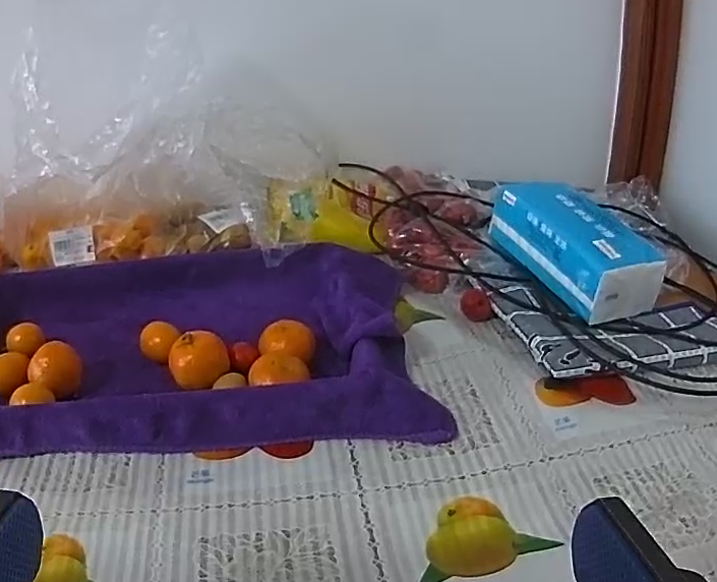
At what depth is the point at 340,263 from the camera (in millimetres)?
541

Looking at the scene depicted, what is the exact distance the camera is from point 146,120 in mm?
472

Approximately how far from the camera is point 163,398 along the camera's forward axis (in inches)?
14.98

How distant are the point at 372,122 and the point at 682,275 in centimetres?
38.2

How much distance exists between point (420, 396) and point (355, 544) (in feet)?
0.386

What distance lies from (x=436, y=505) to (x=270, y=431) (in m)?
0.118

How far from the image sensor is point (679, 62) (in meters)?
0.637

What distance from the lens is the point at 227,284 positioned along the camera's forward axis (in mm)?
559

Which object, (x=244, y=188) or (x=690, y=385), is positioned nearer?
(x=690, y=385)

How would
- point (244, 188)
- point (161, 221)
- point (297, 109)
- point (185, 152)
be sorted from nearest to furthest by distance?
point (185, 152)
point (244, 188)
point (161, 221)
point (297, 109)

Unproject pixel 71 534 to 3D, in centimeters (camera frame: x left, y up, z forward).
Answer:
(16.8, -14.3, 32.0)

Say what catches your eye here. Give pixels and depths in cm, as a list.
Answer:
- blue tissue box (579, 250): 49.2 cm

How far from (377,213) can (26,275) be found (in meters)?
0.357

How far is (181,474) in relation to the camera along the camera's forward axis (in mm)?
372

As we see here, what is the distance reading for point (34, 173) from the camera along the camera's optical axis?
0.440 m

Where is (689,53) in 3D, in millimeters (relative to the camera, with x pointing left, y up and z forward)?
(-387, 277, 615)

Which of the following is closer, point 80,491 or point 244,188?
point 80,491

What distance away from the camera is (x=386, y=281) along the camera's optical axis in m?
0.548
